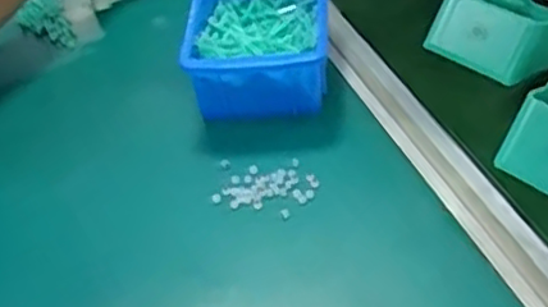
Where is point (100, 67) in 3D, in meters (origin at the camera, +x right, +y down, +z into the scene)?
(-0.136, -0.068, 0.626)

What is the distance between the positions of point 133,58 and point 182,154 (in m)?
0.138

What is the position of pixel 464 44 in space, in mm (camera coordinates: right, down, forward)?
(134, -77, 557)

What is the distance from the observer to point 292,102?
0.543 metres

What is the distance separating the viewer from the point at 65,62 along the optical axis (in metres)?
0.630

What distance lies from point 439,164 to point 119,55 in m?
0.282

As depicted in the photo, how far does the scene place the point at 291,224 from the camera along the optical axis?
0.475m

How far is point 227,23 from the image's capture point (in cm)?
58.2

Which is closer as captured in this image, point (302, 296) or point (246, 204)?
point (302, 296)

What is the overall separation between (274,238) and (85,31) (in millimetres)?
304

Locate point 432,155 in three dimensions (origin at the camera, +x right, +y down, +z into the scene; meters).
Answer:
(0.100, 0.001, 0.505)

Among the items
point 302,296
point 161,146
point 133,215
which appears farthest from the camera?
point 161,146

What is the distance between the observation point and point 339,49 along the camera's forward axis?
1.977 feet

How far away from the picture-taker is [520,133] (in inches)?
18.29

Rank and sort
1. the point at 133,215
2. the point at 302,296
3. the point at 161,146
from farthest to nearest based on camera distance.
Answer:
the point at 161,146, the point at 133,215, the point at 302,296

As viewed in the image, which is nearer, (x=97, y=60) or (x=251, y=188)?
(x=251, y=188)

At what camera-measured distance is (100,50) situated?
0.648 meters

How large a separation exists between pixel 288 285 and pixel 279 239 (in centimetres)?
3.6

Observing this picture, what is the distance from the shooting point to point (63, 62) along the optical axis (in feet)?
2.063

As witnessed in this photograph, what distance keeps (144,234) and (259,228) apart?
6.9cm

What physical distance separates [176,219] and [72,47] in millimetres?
239

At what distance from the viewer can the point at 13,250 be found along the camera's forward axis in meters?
0.480
